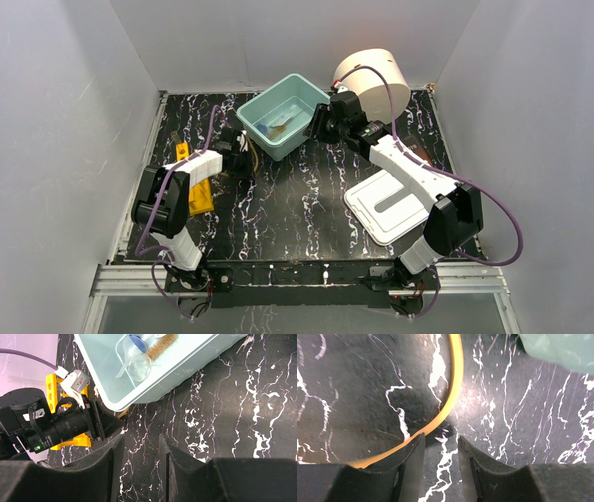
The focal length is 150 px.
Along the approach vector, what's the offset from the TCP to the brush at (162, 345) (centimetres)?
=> 27.2 cm
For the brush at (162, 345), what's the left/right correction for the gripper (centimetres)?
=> right: 4.3 cm
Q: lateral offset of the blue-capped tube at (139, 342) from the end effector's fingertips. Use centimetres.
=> left: 1.0 cm
